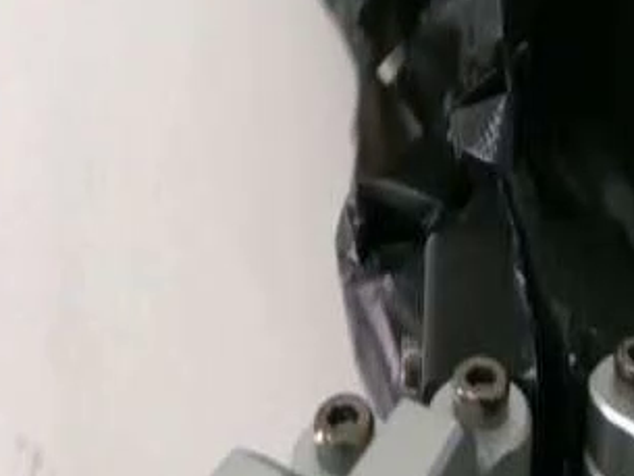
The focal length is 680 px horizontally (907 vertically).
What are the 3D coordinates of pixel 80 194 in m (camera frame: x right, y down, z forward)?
(-0.106, -0.016, 0.333)

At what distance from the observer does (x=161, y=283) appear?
324 millimetres

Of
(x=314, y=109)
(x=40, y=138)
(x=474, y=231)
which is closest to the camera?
(x=474, y=231)

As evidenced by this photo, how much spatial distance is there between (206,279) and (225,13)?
9.1 centimetres

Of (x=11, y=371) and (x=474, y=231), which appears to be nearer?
(x=474, y=231)

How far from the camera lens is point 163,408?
1.148ft

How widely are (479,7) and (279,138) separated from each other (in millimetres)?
144

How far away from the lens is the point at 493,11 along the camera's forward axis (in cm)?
12.6

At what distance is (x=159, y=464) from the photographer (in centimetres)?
36.5

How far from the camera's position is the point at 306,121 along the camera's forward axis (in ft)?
0.84

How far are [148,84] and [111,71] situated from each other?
20 millimetres

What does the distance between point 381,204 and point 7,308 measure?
0.30 meters

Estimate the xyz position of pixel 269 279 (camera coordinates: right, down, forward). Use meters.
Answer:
(-0.019, 0.013, 0.291)

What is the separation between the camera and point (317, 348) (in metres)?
0.29

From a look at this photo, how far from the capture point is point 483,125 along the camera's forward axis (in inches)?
5.00

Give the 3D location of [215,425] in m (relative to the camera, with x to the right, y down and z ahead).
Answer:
(-0.046, 0.066, 0.335)

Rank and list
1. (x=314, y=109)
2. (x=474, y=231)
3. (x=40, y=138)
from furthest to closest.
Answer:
(x=40, y=138) > (x=314, y=109) > (x=474, y=231)

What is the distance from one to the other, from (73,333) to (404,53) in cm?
26.8

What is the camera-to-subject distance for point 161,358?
1.114 ft

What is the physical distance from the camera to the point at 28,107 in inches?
13.11

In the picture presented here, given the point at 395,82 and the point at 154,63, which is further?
the point at 154,63

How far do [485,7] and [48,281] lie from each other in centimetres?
29.1

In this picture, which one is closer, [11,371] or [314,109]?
[314,109]
